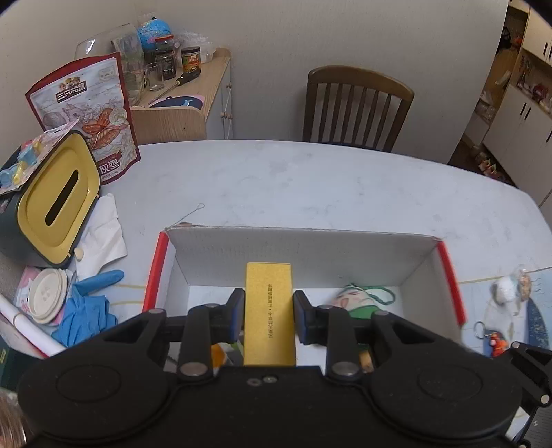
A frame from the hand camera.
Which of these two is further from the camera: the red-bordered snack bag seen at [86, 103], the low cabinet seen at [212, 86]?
low cabinet
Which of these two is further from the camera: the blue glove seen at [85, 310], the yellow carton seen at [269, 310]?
blue glove
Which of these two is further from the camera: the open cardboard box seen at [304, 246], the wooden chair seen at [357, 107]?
wooden chair
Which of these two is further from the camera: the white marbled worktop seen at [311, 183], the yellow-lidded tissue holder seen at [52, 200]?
white marbled worktop
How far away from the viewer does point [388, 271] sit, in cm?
27.5
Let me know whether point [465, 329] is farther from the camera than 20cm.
Yes.
